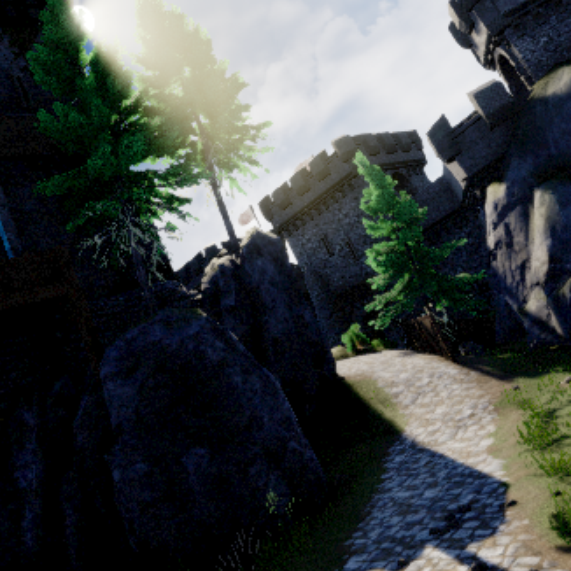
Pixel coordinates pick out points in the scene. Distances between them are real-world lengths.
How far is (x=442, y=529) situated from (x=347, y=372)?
49.8 ft

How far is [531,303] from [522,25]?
13711mm

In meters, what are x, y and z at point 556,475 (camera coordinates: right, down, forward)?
(4.75, 3.32, 10.98)

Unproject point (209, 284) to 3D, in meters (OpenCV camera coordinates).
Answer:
(-2.90, -0.09, 20.74)

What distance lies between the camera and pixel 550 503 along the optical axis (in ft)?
32.6

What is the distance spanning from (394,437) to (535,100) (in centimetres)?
1724

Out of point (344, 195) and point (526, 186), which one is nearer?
point (526, 186)

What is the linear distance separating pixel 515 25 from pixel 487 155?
6.24 metres

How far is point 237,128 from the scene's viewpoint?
22.3 metres

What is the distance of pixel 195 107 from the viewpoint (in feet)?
71.6

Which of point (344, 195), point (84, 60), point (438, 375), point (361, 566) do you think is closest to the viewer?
point (361, 566)

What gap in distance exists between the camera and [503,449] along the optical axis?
13.8 meters

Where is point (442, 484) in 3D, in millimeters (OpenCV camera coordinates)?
(3331, 4264, 13151)

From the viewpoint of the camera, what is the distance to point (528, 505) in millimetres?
10225

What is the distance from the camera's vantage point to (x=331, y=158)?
4509cm

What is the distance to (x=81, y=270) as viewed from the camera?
747 inches

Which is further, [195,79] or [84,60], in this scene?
[195,79]

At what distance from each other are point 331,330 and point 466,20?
86.8ft

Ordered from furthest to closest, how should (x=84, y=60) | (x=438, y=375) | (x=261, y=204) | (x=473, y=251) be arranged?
(x=261, y=204)
(x=473, y=251)
(x=438, y=375)
(x=84, y=60)

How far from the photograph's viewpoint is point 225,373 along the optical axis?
14910 mm

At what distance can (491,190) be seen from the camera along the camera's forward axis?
91.3 feet

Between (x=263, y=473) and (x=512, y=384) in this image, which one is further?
(x=512, y=384)

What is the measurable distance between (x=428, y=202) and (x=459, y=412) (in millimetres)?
27145
